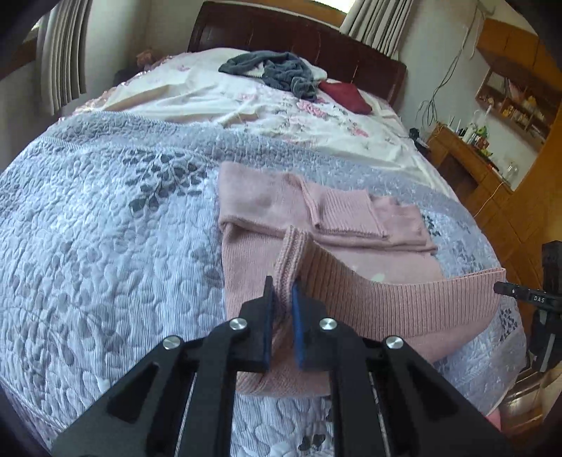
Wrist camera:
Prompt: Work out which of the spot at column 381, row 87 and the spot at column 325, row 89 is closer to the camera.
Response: The spot at column 325, row 89.

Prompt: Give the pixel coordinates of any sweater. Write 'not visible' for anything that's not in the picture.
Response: column 253, row 260

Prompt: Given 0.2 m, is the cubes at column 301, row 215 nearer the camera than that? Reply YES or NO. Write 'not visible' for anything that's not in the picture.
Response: not visible

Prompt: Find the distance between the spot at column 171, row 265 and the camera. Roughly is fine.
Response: 0.24 m.

